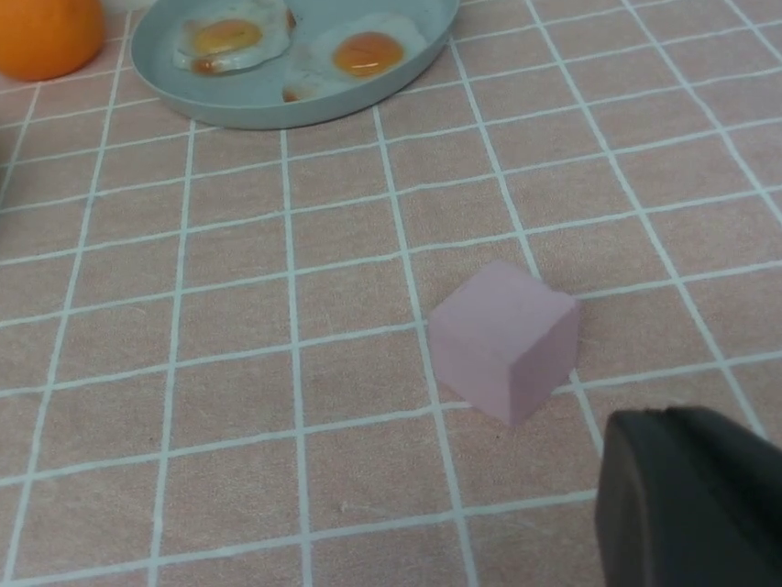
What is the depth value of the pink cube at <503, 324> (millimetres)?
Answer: approximately 259 millimetres
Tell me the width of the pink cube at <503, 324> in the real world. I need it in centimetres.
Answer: approximately 5.0 centimetres
